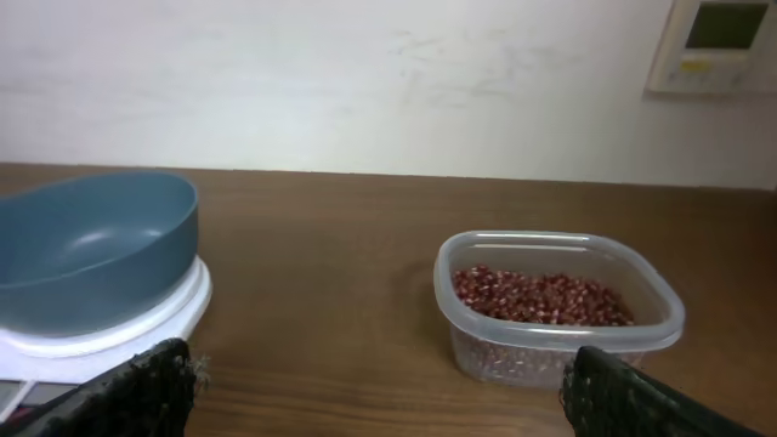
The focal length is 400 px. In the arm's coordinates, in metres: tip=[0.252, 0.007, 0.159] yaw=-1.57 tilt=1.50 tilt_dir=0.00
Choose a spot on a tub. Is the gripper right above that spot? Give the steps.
Tub: pixel (559, 352)
Where the gripper would land: below the image
Offset right in the image: about 0.107 m
Offset up in the image: about 0.109 m
Image right, in the arm's axes = (cos(yaw), sin(yaw)) = (cos(-1.57), sin(-1.57)) = (0.001, -1.000)
Image up, in the arm's axes = (-sin(yaw), cos(yaw)) = (1.000, 0.001)
Move = offset right * image right + offset up * image up = 0.107 * (0.001, -1.000) + 0.109 * (1.000, 0.001) = (0.109, -0.107) m
New position = tip + move = (0.252, 0.007) + (0.109, -0.107) = (0.361, -0.100) m
Distance to move = sqrt(0.109^2 + (-0.107)^2) = 0.153 m
Lined up (within 0.02 m)? 0.153 >= 0.02, so no
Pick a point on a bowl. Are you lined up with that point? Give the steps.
Bowl: pixel (98, 248)
Where the gripper would land: below the image
Offset right in the image: about -0.267 m
Offset up in the image: about 0.235 m
Image right, in the arm's axes = (cos(yaw), sin(yaw)) = (cos(-1.57), sin(-1.57)) = (0.001, -1.000)
Image up, in the arm's axes = (-sin(yaw), cos(yaw)) = (1.000, 0.001)
Move = offset right * image right + offset up * image up = -0.267 * (0.001, -1.000) + 0.235 * (1.000, 0.001) = (0.235, 0.267) m
New position = tip + move = (0.252, 0.007) + (0.235, 0.267) = (0.487, 0.274) m
Distance to move = sqrt(0.235^2 + 0.267^2) = 0.356 m
Lined up (within 0.02 m)? 0.356 >= 0.02, so no
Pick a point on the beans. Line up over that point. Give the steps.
Beans: pixel (542, 298)
Where the gripper would land: below the image
Offset right in the image: about 0.123 m
Offset up in the image: about 0.177 m
Image right, in the arm's axes = (cos(yaw), sin(yaw)) = (cos(-1.57), sin(-1.57)) = (0.001, -1.000)
Image up, in the arm's axes = (-sin(yaw), cos(yaw)) = (1.000, 0.001)
Move = offset right * image right + offset up * image up = 0.123 * (0.001, -1.000) + 0.177 * (1.000, 0.001) = (0.177, -0.123) m
New position = tip + move = (0.252, 0.007) + (0.177, -0.123) = (0.429, -0.116) m
Distance to move = sqrt(0.177^2 + (-0.123)^2) = 0.216 m
Lined up to begin with (within 0.02 m)? 0.216 >= 0.02, so no
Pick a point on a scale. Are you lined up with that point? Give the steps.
Scale: pixel (159, 318)
Where the gripper would land: below the image
Offset right in the image: about -0.174 m
Offset up in the image: about 0.158 m
Image right, in the arm's axes = (cos(yaw), sin(yaw)) = (cos(-1.57), sin(-1.57)) = (0.001, -1.000)
Image up, in the arm's axes = (-sin(yaw), cos(yaw)) = (1.000, 0.001)
Move = offset right * image right + offset up * image up = -0.174 * (0.001, -1.000) + 0.158 * (1.000, 0.001) = (0.158, 0.174) m
New position = tip + move = (0.252, 0.007) + (0.158, 0.174) = (0.410, 0.181) m
Distance to move = sqrt(0.158^2 + 0.174^2) = 0.235 m
Lined up (within 0.02 m)? 0.235 >= 0.02, so no
